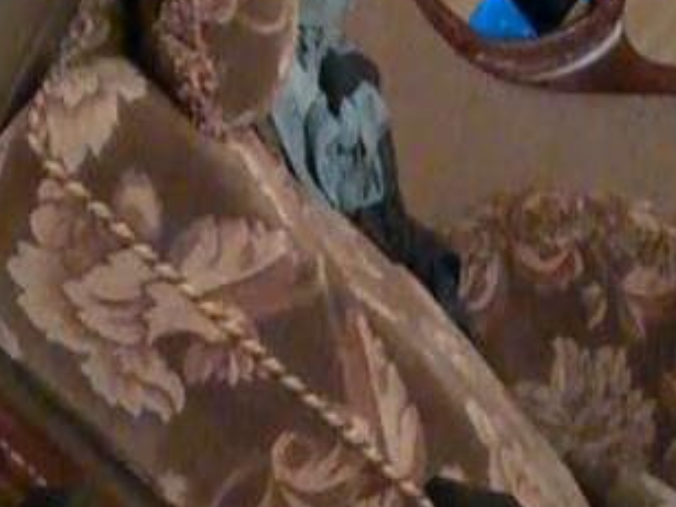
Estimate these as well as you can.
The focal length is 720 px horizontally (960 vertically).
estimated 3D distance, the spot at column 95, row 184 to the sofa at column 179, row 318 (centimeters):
11.9
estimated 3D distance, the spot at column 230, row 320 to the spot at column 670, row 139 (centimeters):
129.0
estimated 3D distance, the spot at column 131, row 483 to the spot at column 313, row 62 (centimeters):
64.2
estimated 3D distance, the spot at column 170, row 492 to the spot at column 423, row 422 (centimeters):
26.0
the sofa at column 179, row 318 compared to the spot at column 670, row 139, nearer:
sofa at column 179, row 318
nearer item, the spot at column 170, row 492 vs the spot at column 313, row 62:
spot at column 170, row 492
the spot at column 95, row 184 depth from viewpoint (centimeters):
61.8
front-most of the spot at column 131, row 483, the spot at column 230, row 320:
spot at column 230, row 320
